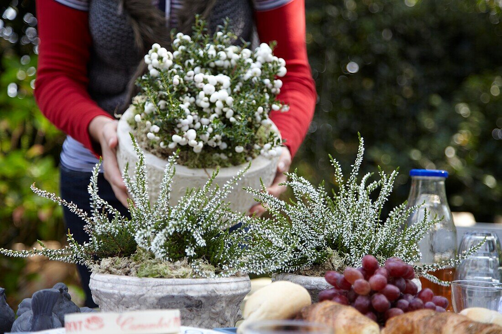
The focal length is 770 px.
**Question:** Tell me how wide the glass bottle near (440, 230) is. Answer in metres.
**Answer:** Around 0.071 m

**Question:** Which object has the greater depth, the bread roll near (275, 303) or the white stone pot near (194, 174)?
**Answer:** The white stone pot

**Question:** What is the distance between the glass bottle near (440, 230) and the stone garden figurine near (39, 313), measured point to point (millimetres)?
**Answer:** Around 632 mm

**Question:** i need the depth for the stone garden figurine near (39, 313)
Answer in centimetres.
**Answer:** Around 93.7 cm

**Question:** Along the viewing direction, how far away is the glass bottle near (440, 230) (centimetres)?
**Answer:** Around 122.8 cm

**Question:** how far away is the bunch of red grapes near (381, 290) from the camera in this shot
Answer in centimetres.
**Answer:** Around 90.0 cm

